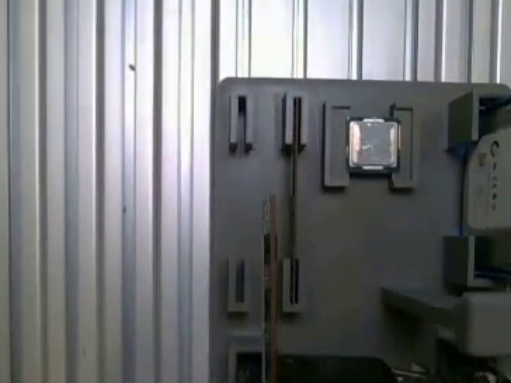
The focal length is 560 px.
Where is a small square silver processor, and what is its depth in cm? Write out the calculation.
Position in the image: (372, 135)
Opposite edges: (374, 118), (374, 170)
Size in the image = 170 - 118 = 52 px
Actual size ≈ 3.4 cm
Depth = focal length · actual size / size in the image = 560 · 3.4 / 52 = 36.6 cm
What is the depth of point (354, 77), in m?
0.385
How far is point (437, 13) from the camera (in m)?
0.385
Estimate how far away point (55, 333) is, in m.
0.389
